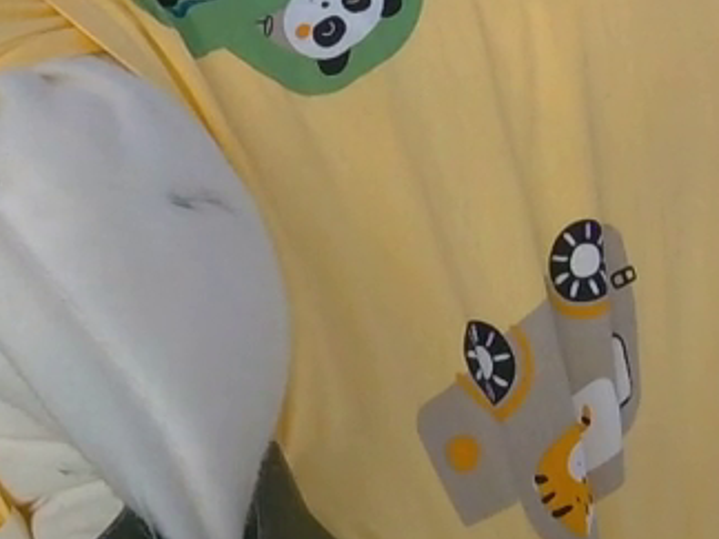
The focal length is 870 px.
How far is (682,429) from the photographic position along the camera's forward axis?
245 mm

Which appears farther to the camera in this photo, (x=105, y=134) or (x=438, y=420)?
(x=438, y=420)

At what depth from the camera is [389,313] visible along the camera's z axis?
0.20m

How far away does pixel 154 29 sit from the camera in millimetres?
187

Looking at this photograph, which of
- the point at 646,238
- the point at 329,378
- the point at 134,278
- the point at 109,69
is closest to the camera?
the point at 134,278

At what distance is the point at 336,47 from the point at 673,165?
0.312ft

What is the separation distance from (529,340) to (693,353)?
5.5cm

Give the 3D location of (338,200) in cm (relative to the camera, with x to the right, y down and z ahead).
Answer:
(-0.5, -1.5, 19.6)

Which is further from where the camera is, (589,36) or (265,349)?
(589,36)

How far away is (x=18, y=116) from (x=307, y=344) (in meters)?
0.08

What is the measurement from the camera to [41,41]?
167 mm

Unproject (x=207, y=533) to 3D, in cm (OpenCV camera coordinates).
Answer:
(-1.7, 3.0, 9.4)

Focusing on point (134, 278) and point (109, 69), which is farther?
point (109, 69)

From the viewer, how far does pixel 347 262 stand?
0.20m

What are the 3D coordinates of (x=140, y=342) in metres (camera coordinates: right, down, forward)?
(-0.027, 0.009, 0.105)

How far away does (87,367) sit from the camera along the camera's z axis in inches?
4.13

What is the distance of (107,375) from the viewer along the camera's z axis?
0.339 ft

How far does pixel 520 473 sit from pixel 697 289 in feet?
0.24

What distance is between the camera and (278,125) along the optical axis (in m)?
0.19

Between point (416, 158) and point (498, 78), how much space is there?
1.18 inches

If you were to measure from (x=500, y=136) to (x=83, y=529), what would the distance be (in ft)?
0.43

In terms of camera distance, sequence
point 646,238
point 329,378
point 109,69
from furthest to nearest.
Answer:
point 646,238 > point 329,378 > point 109,69

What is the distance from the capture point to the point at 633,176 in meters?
0.23
